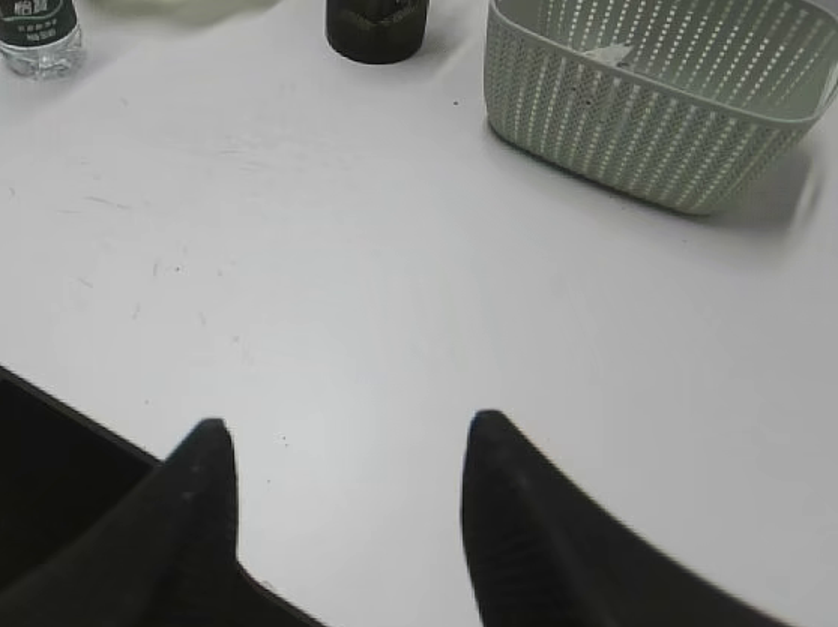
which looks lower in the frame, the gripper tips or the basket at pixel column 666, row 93 The gripper tips
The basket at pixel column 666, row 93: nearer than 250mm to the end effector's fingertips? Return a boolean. False
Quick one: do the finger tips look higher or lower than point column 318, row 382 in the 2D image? Lower
